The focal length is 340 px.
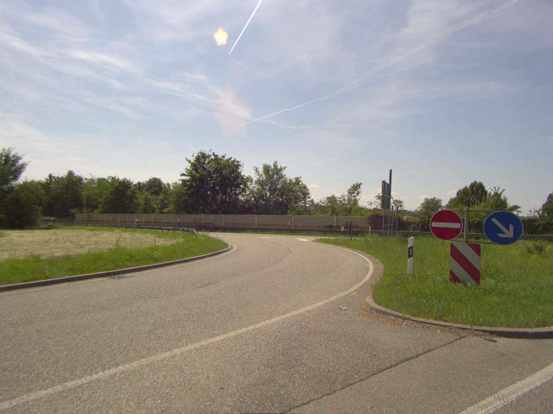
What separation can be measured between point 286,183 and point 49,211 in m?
54.3

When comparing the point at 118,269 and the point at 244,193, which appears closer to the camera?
the point at 118,269

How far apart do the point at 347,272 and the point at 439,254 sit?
18.2 feet

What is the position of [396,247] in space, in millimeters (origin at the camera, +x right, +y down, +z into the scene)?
(5206, 1721, 14946)

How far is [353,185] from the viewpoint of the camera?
140 ft

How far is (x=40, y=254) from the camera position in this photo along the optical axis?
9683mm

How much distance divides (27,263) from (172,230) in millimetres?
17802

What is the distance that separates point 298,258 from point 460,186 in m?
53.1

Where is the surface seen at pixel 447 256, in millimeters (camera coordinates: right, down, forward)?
(3347, 923, 6735)

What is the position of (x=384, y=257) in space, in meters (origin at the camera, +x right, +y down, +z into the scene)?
(3.79, 1.69, 11.98)

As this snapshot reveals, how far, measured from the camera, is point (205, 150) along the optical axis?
160ft

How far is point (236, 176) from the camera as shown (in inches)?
1853

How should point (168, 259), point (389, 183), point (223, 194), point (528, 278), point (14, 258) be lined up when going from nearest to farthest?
point (528, 278) → point (14, 258) → point (168, 259) → point (389, 183) → point (223, 194)

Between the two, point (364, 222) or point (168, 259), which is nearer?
point (168, 259)

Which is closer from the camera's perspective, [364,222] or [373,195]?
[364,222]

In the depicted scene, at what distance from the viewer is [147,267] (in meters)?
9.44

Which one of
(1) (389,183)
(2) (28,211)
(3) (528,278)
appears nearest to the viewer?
(3) (528,278)

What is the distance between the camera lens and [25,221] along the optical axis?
3254cm

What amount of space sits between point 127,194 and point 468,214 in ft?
176

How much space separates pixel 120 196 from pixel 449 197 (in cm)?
5842

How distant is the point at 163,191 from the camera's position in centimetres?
6936

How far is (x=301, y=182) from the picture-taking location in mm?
51448

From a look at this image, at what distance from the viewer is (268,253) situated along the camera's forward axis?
45.4 feet
